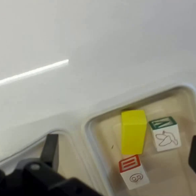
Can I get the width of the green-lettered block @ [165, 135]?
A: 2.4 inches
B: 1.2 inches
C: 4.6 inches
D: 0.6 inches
B

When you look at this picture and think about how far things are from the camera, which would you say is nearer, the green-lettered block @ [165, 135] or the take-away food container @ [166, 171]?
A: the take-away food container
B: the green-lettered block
B

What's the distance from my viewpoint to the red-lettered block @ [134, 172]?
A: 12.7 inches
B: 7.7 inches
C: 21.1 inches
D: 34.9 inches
A

